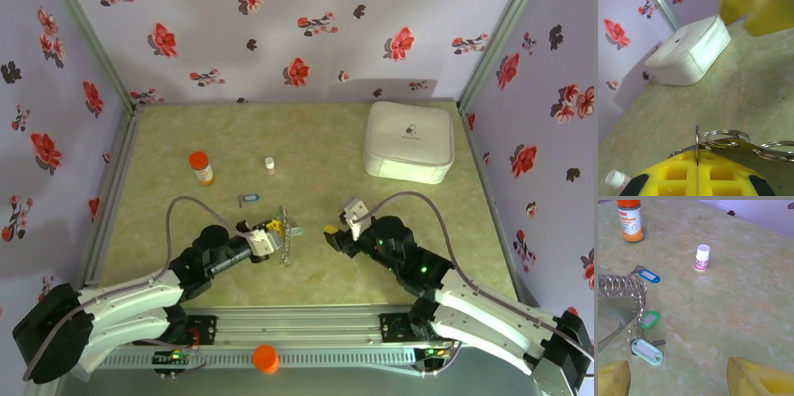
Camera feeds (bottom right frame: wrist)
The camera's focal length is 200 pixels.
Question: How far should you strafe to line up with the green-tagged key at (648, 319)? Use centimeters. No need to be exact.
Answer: About 5 cm left.

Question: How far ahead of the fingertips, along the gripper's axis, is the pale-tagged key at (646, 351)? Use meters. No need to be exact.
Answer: About 0.14 m along the axis.

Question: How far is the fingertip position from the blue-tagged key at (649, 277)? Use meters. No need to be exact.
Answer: 0.32 m away.

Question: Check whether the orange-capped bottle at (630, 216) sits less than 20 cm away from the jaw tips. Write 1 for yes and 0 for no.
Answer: 0

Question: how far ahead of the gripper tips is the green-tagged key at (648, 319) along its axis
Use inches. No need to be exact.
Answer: Looks like 8 in.

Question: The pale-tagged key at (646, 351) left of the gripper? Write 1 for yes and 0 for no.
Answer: 1

